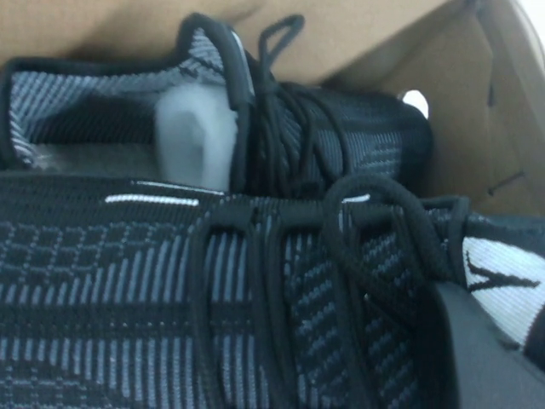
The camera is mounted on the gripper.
> Verify: the spot at (x=416, y=63) has smaller depth from the camera than the spot at (x=108, y=28). Return JSON.
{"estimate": false}
> Please report the distance between the lens and the spot at (x=243, y=91). Measure in m. Return JSON.
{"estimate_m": 0.170}
> For this image, is the spot at (x=382, y=35) less than 0.15 meters away from the camera? Return JSON.
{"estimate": false}
> In this picture, how far from the camera is the spot at (x=452, y=14) in m? Return JSON.
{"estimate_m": 0.282}
